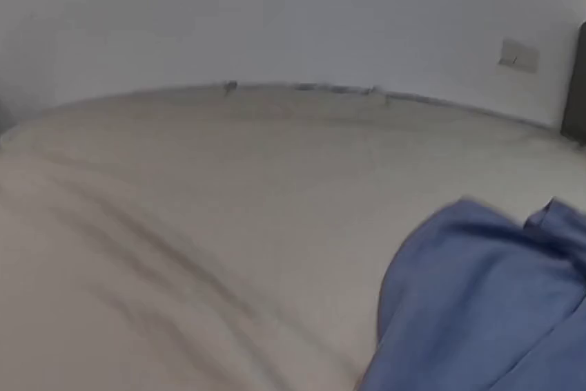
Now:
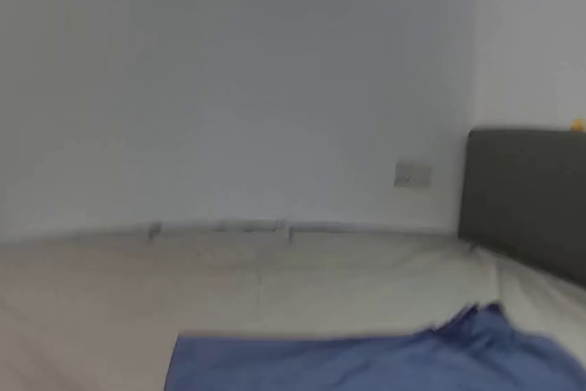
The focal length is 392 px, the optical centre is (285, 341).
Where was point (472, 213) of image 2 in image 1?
[577, 110]
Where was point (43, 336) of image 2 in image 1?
[103, 179]
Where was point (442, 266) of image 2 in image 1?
[557, 155]
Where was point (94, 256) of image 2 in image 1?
[161, 109]
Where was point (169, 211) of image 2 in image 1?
[245, 69]
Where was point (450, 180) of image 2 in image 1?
[557, 72]
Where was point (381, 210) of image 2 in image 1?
[481, 90]
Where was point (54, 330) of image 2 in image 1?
[116, 173]
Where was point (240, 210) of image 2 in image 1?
[326, 72]
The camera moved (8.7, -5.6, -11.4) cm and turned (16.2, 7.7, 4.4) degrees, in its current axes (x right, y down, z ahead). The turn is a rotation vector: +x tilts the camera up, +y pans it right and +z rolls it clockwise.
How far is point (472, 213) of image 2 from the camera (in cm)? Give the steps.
In image 1: (577, 110)
Lens distortion: too large to triangulate
Depth by eye ≈ 149.1 cm
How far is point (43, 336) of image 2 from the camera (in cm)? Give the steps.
In image 1: (103, 179)
Lens distortion: too large to triangulate
Depth by eye ≈ 59.6 cm
